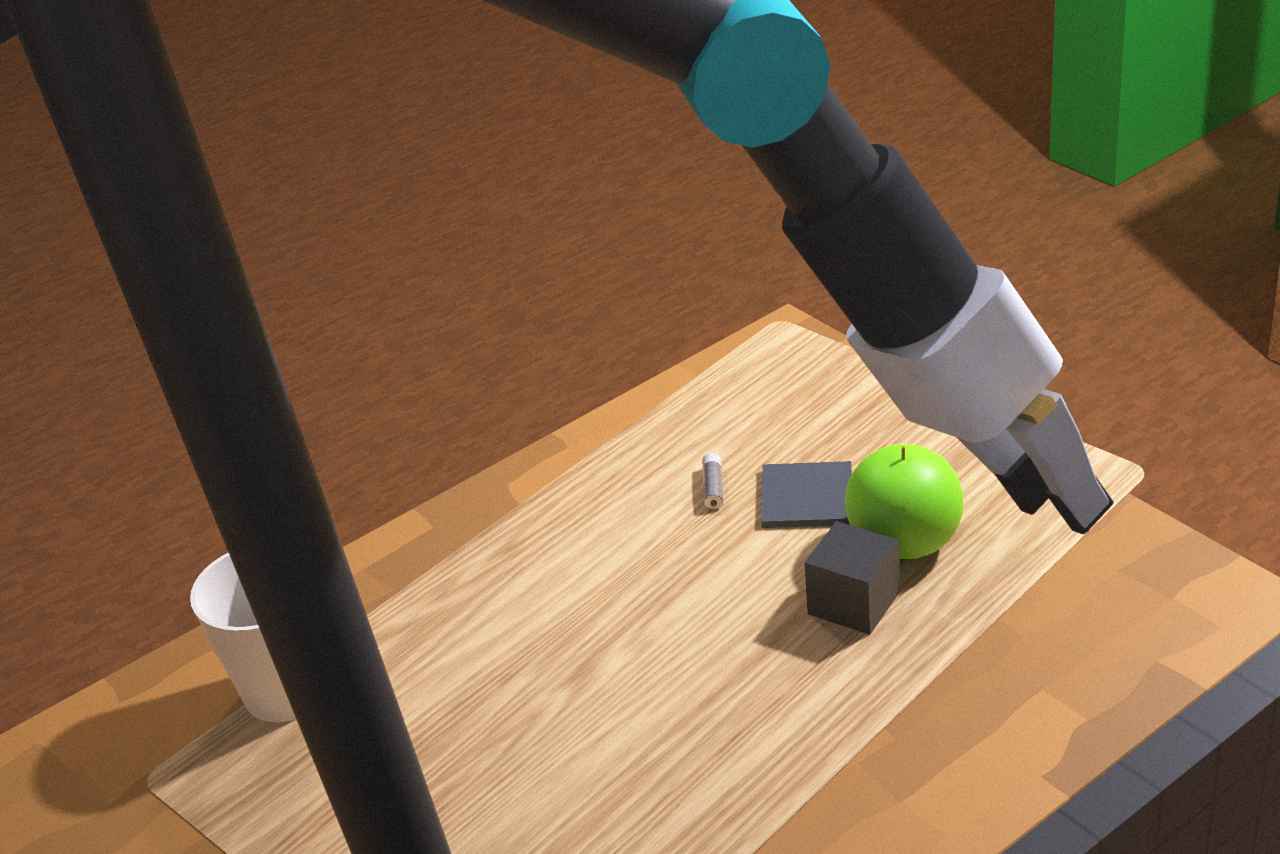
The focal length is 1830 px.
**Question:** Let me know the depth of the battery at pixel (712,481). (in cm) No need to be exact. Number only.
**Answer:** 134

**Question:** Can you measure the cube at pixel (852,577) to the battery at pixel (712,481), in cm? No need to be exact. Number only.
**Answer:** 18

**Question:** I'd like to know the distance between the spot at (415,298) and the tile at pixel (804,494). (in cm) No need to be exact. Number only.
**Answer:** 170

**Question:** Depth estimate for the spot at (563,106), please. (in cm) No need to be exact. Number only.
**Answer:** 343

**Question:** Are the camera and the tile at pixel (804,494) less than 300cm apart? Write 1 for yes and 0 for no.
**Answer:** 1

**Question:** Tell me how far into the scene the spot at (918,502) sits, measured from the camera. (in cm) No need to be exact. Number only.
**Answer:** 122

